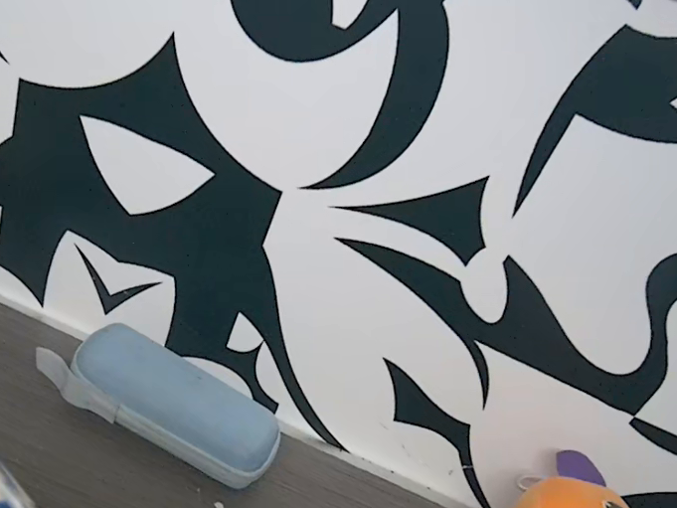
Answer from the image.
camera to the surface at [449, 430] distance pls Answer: The depth is 607 millimeters.
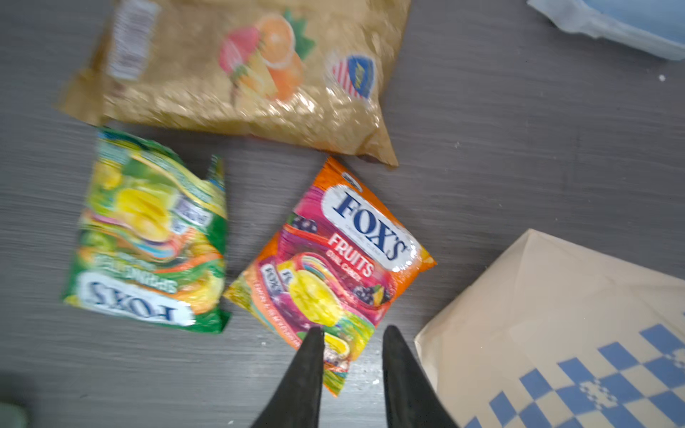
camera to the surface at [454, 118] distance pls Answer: The depth is 249 millimeters.
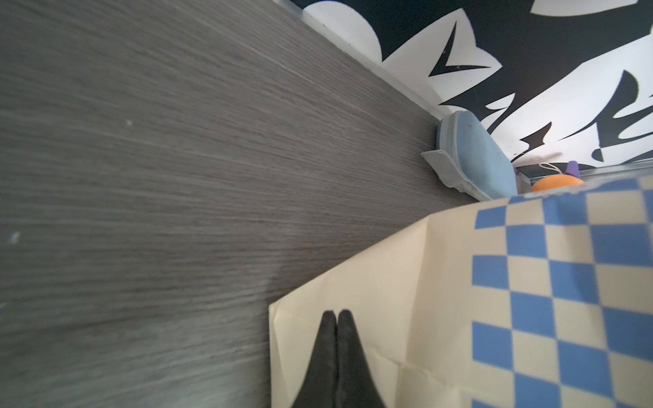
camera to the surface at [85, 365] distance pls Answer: The depth is 87 millimeters.
